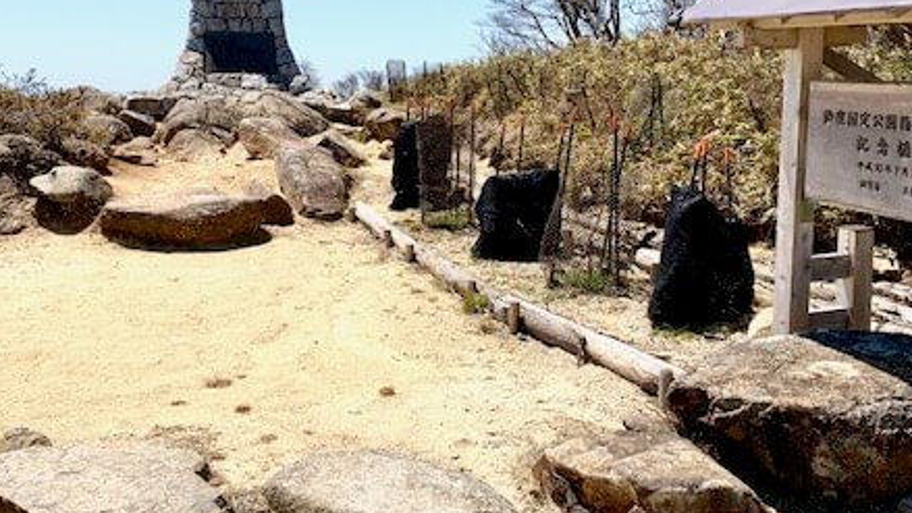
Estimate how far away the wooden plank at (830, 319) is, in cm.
500.4
